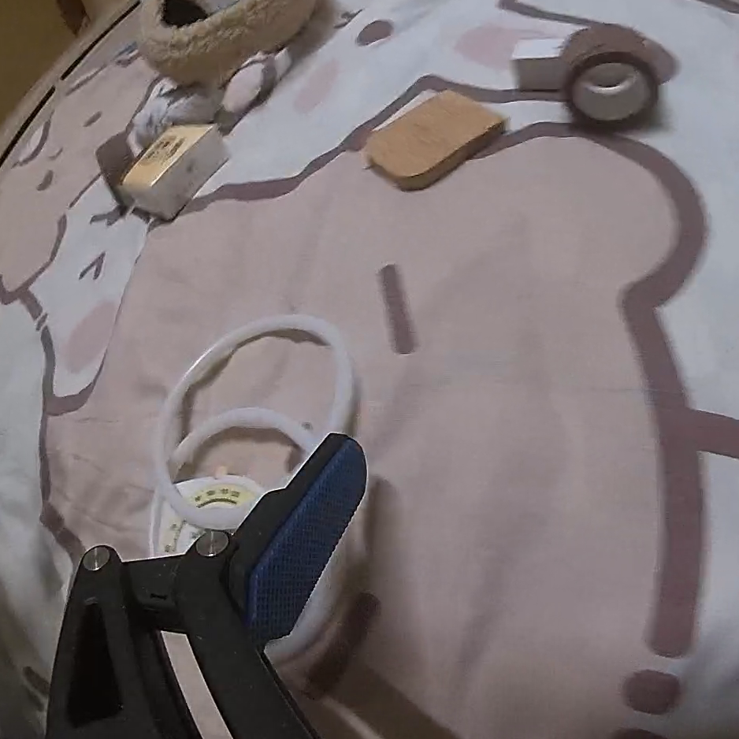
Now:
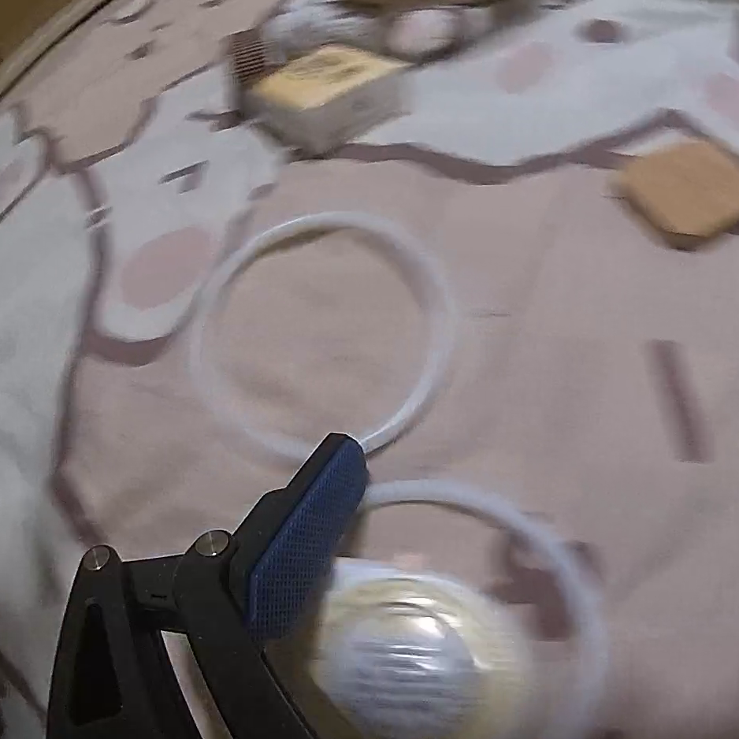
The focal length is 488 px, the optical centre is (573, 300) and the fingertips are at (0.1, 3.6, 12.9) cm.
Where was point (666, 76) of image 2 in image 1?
[429, 47]
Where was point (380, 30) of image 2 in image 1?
[209, 99]
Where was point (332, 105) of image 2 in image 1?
[168, 176]
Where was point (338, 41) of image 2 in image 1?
[174, 122]
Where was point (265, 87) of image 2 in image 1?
[127, 180]
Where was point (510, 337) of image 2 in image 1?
[290, 302]
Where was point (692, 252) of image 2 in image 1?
[429, 188]
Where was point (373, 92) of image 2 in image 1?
[197, 154]
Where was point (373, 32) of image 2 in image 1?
[199, 105]
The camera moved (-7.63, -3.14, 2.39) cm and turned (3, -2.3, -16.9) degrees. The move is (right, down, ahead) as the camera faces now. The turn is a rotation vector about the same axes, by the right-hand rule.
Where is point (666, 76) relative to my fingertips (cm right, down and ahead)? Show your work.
Match in image 1: (429, 47)
Lens distortion: too large to triangulate
Estimated depth ≈ 22.5 cm
Right of the camera ≈ 4.7 cm
Down from the camera ≈ -11.3 cm
Offset = (right, down, depth) - fingertips = (4.7, -11.3, 22.5) - (0.1, 3.6, 12.9) = (4.6, -14.9, 9.6) cm
Between the fingers? no
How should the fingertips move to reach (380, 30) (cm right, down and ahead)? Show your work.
Match in image 1: (209, 99)
Lens distortion: too large to triangulate
Estimated depth ≈ 21.5 cm
Right of the camera ≈ -10.2 cm
Down from the camera ≈ -14.3 cm
Offset = (right, down, depth) - fingertips = (-10.2, -14.3, 21.5) - (0.1, 3.6, 12.9) = (-10.3, -17.9, 8.6) cm
Between the fingers? no
